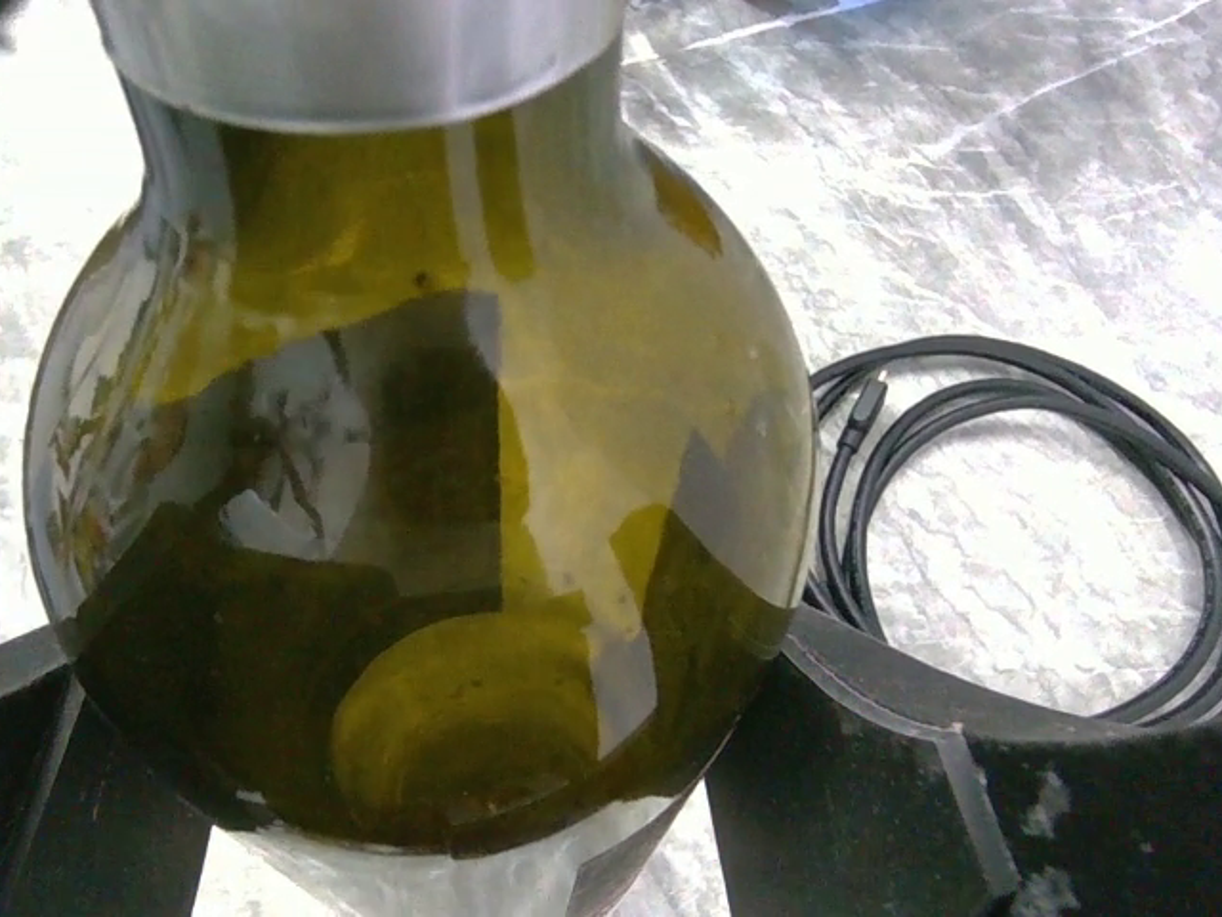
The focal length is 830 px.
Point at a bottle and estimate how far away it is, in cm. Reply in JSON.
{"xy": [419, 476], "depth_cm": 6.2}
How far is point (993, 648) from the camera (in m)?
0.27
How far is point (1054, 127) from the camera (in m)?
0.36
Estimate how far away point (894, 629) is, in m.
0.28
